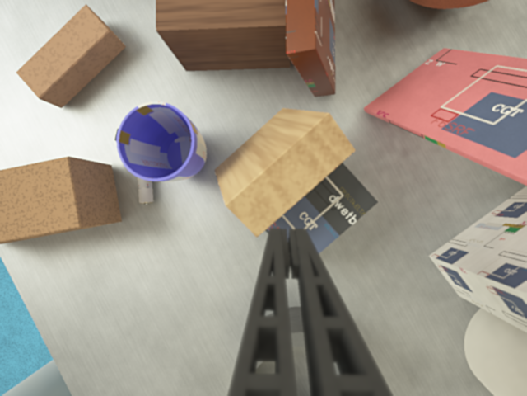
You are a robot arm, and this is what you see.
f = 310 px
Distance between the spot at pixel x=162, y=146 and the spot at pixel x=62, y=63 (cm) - 9.3 centimetres
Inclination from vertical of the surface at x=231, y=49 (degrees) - 0 deg
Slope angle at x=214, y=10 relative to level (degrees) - 0 deg
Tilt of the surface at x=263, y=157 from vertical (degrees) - 24 deg
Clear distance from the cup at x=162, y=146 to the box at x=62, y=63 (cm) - 7.7 centimetres
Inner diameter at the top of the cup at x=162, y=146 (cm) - 4.5 centimetres
